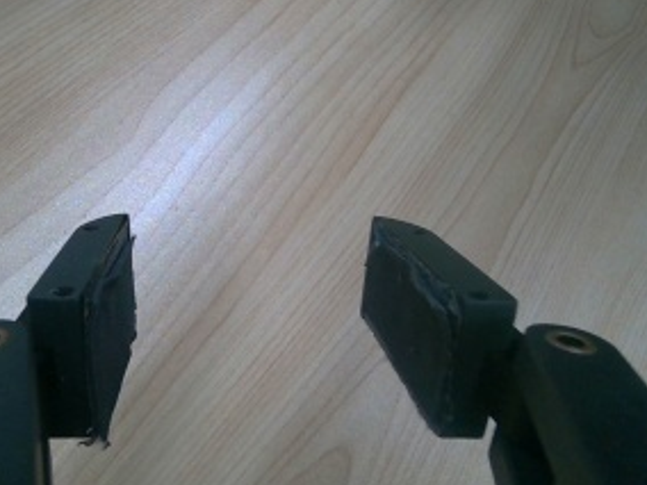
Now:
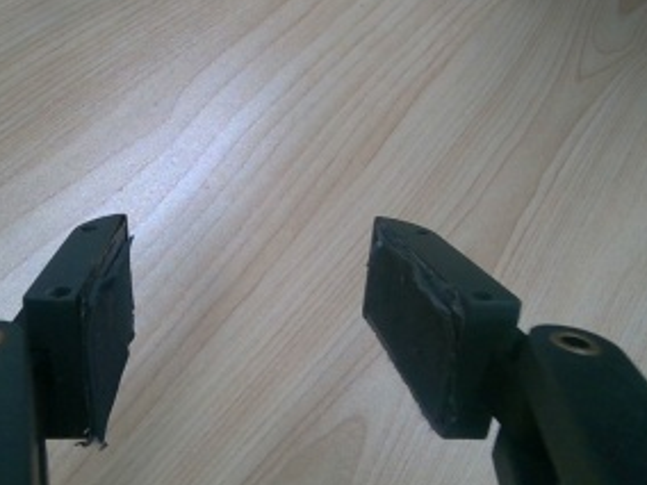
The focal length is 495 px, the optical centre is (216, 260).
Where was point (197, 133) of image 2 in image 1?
[164, 150]
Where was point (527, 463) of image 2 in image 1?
on the gripper
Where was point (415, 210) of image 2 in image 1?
[401, 219]
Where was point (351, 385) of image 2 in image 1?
[336, 413]
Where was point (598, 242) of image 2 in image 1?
[598, 242]
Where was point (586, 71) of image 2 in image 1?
[582, 58]
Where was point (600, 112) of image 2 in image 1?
[597, 101]
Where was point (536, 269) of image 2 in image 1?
[532, 276]
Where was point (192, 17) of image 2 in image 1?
[157, 25]
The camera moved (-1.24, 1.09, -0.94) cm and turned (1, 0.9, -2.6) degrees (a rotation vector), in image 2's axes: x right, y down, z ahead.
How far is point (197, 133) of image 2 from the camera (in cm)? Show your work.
Match in image 1: (164, 150)
Lens distortion: small
Without the rotation = (164, 150) rotated by (-1, -0.9, 2.6) degrees = (161, 156)
Disparity in x = 161 - 197 = -36 px
Pixels from centre = 161 - 216 = -55 px
Depth = (focal length × move right - pixels from centre × move ahead) / disparity = (495 × (-1.24) - (-55) × (-0.94)) / (-36) = (-613.8 - 51.7) / (-36) = -665.5 / (-36) = 18.5 cm
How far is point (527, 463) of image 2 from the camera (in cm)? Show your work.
Match in image 1: it moves with the camera, so can't triangulate
Depth by eye ≈ 6.9 cm
